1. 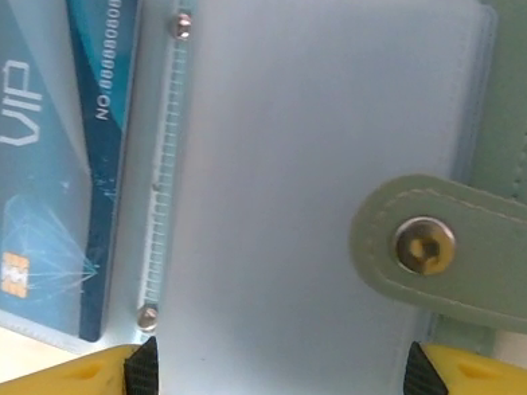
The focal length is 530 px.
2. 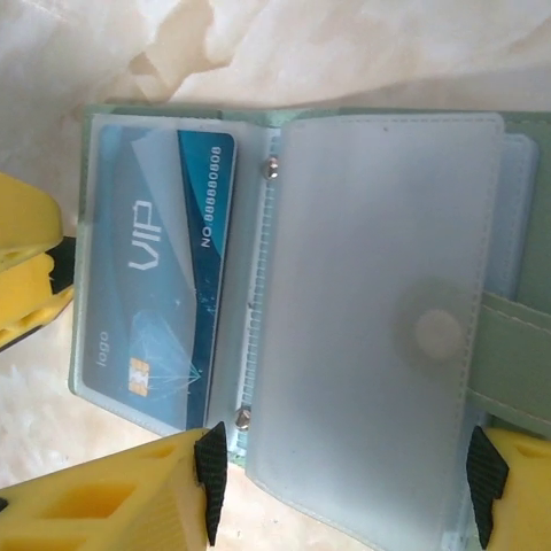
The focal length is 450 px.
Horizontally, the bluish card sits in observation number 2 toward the left.
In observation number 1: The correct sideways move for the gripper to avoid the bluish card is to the right.
